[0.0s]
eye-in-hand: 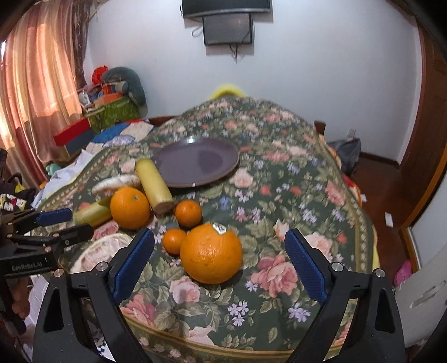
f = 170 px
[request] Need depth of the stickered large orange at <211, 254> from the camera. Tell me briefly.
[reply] 0.151 meters, roughly.
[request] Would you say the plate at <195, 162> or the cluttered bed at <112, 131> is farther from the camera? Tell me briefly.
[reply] Looks like the cluttered bed.
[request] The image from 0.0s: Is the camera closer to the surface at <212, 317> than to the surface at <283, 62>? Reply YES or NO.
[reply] YES
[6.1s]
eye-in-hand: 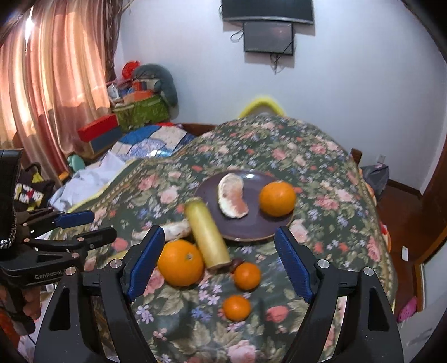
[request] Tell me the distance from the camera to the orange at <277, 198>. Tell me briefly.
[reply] Roughly 0.273 meters from the viewpoint.
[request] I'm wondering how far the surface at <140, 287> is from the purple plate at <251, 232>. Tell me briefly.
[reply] About 0.224 meters.
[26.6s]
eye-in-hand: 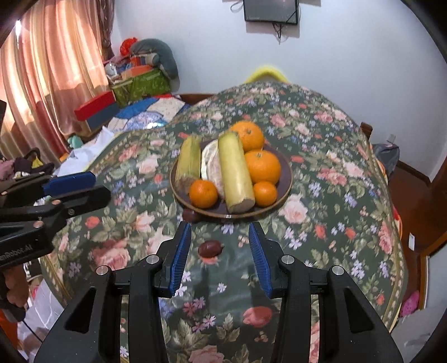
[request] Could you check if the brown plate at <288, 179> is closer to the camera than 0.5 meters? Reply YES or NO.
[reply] YES
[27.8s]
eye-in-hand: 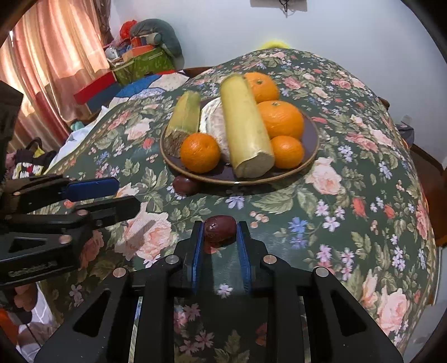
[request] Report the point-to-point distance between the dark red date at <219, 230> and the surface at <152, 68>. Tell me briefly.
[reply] Around 1.593 meters.
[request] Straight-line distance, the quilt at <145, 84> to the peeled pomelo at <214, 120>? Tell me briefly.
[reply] About 0.920 meters apart.
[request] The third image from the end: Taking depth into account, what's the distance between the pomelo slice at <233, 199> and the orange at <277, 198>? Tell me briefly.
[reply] Roughly 0.081 meters.
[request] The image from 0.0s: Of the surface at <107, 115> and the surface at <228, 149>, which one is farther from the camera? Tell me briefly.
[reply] The surface at <107, 115>, by depth.
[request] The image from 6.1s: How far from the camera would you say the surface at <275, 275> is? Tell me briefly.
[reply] Depth: 0.210 meters.
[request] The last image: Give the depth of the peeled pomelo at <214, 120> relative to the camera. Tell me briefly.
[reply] Looks like 0.169 meters.
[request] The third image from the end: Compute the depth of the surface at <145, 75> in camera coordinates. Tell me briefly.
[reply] 1.330 meters from the camera.
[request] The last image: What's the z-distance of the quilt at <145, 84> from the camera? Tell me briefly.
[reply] The quilt at <145, 84> sits about 0.808 meters away.
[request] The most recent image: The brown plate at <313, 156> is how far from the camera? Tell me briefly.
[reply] About 0.147 meters from the camera.
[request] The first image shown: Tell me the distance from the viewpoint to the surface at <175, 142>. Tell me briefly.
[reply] I'd say 0.410 meters.
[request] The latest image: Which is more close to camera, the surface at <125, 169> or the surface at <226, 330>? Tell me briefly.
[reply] I'd say the surface at <226, 330>.
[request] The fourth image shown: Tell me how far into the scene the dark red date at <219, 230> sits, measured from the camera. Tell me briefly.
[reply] It's roughly 0.113 meters from the lens.
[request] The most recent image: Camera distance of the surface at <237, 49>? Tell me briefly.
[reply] Roughly 1.073 meters from the viewpoint.
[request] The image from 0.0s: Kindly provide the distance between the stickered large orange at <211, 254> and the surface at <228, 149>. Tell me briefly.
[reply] Close to 0.265 meters.
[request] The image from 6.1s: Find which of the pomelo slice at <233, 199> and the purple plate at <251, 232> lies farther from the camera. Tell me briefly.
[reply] I'd go with the pomelo slice.
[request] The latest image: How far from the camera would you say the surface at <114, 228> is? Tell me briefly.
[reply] Somewhere near 0.139 meters.
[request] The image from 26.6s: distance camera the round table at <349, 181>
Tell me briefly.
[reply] 0.250 meters or so.
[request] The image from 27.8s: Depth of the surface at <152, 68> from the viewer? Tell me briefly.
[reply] Somewhere near 1.174 meters.
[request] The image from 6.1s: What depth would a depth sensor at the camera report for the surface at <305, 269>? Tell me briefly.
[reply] I'd say 0.067 meters.
